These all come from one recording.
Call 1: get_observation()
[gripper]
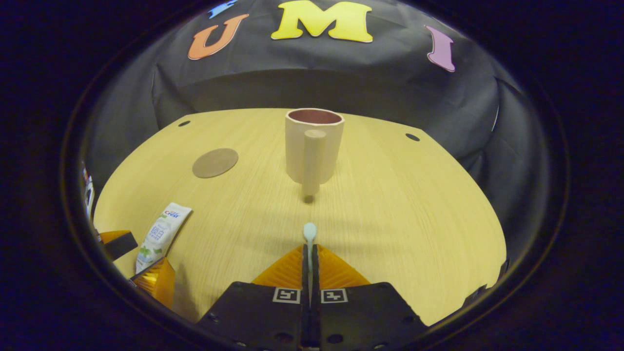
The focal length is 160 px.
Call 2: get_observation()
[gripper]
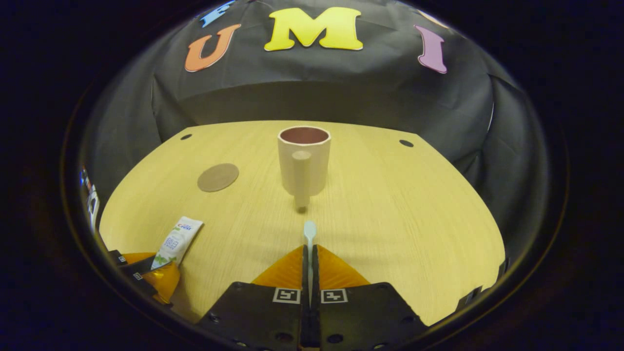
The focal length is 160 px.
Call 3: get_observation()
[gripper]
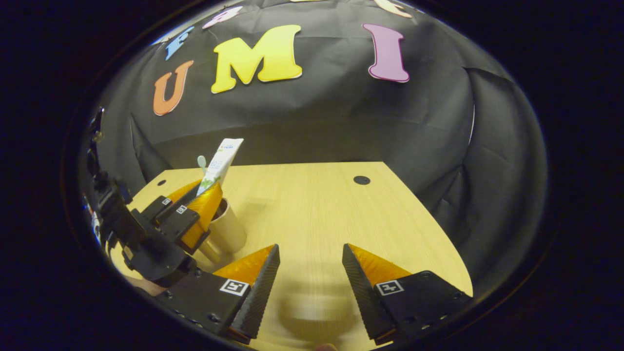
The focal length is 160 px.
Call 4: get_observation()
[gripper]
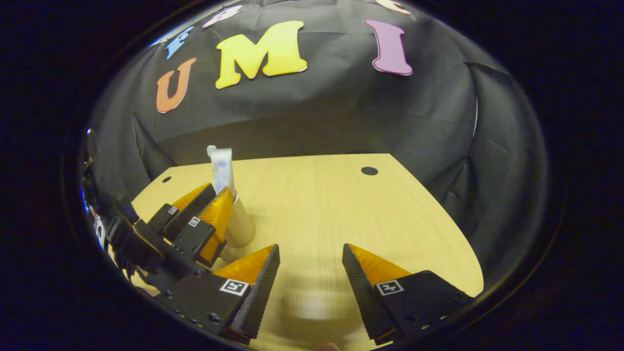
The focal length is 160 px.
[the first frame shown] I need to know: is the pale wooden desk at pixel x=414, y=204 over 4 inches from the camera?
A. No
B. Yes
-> B. Yes
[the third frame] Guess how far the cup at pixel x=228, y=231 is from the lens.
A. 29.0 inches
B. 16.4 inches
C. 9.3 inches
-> C. 9.3 inches
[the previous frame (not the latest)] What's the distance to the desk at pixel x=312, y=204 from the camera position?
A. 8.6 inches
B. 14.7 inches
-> B. 14.7 inches
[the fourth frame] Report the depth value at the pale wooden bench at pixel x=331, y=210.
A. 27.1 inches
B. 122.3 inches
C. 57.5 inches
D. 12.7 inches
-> D. 12.7 inches
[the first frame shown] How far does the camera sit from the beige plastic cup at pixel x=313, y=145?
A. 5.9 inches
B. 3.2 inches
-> A. 5.9 inches
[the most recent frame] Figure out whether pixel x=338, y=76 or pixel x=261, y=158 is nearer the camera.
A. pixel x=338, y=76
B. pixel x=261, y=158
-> A. pixel x=338, y=76
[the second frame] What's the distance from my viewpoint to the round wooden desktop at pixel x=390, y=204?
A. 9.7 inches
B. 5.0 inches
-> A. 9.7 inches
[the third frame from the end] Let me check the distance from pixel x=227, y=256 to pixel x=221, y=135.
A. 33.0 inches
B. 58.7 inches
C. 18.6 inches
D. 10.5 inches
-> C. 18.6 inches
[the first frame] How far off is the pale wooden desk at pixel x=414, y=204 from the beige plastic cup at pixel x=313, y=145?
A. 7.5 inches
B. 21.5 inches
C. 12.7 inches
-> A. 7.5 inches
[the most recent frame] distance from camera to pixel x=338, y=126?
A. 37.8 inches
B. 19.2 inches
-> B. 19.2 inches
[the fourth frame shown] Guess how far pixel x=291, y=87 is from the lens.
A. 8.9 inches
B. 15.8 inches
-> B. 15.8 inches
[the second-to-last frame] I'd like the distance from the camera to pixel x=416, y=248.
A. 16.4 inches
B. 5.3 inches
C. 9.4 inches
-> C. 9.4 inches
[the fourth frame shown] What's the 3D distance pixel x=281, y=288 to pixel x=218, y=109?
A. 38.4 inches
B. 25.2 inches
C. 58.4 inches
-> B. 25.2 inches
